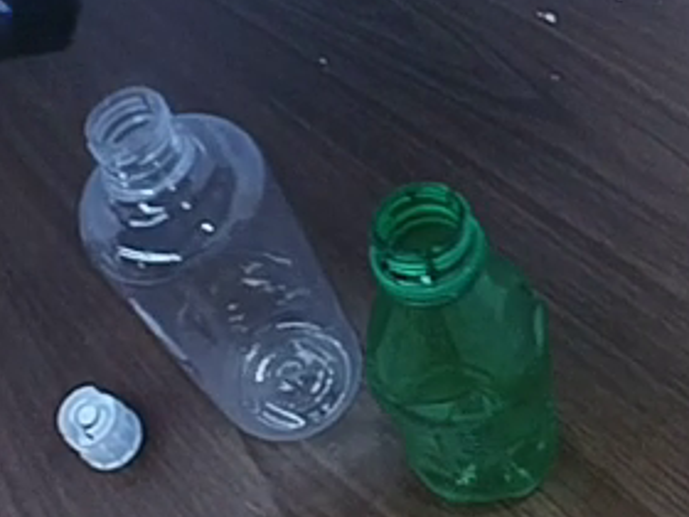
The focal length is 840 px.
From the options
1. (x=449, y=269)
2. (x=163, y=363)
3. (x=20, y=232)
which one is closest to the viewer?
(x=449, y=269)

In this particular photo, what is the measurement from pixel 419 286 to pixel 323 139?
0.858ft

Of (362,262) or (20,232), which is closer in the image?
(362,262)

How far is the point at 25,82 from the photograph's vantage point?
0.58 m

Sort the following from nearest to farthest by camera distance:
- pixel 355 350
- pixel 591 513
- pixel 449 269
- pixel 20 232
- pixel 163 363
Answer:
pixel 449 269, pixel 591 513, pixel 355 350, pixel 163 363, pixel 20 232

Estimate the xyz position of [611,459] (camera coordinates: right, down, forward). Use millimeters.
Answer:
(106, 84, 322)

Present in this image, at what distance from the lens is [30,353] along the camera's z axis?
429mm

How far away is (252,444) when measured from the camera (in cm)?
36.8

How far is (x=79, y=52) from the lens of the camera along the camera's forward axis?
58.1 centimetres

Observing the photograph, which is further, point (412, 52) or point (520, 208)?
point (412, 52)

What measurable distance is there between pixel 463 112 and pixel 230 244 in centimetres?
22.5

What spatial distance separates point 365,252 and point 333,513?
13.3cm

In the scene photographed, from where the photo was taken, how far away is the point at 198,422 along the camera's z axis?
38.1 cm

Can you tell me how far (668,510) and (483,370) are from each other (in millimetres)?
127

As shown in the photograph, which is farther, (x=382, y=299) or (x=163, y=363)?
(x=163, y=363)

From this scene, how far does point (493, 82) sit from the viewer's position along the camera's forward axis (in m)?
0.46

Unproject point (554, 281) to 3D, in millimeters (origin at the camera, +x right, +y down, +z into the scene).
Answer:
(97, 11, 377)

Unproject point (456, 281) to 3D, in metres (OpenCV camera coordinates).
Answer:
(0.029, 0.006, 0.216)

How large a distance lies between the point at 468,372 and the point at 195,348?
10.9cm

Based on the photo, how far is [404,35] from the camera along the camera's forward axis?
0.51 m

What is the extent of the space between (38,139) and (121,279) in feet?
1.00

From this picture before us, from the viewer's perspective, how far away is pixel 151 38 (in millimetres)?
569

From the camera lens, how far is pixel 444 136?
0.45 metres
